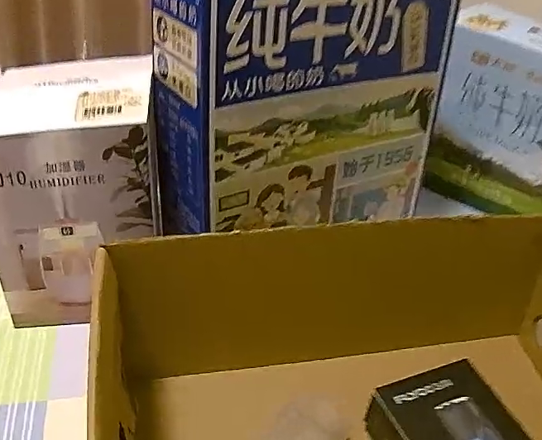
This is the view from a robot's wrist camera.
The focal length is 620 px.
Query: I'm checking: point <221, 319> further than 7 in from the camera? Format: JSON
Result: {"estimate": true}
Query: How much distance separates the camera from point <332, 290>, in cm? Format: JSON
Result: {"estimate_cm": 42.9}
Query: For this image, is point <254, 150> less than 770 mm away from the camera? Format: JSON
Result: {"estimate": true}
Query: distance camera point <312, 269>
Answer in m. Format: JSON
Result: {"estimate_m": 0.415}
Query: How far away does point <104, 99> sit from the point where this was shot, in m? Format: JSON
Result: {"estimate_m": 0.427}
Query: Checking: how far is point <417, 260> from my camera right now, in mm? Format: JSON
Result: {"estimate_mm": 427}
